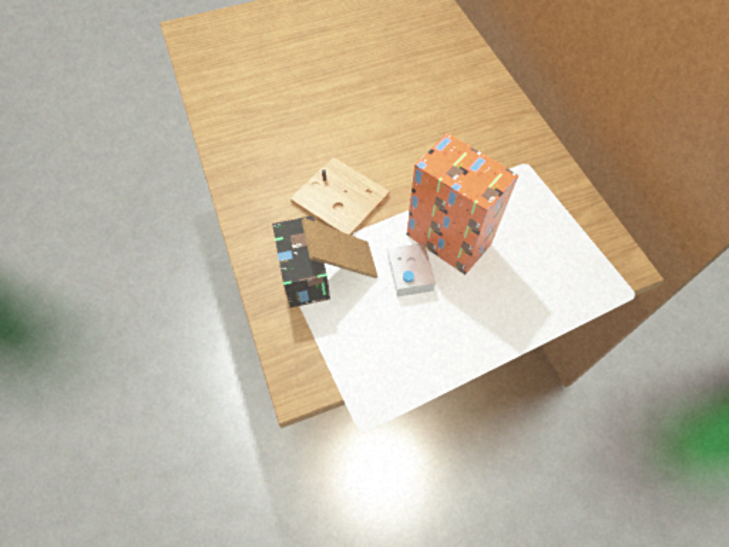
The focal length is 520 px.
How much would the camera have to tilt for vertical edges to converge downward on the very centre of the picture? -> 29 deg
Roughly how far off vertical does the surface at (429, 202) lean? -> 0 deg
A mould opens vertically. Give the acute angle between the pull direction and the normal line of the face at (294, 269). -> 0 deg
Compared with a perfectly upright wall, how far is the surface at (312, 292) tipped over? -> 0 deg
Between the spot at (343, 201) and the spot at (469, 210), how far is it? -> 0.31 metres
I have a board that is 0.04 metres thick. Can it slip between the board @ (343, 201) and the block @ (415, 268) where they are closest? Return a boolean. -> True
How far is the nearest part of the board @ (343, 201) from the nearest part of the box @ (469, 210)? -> 0.09 metres
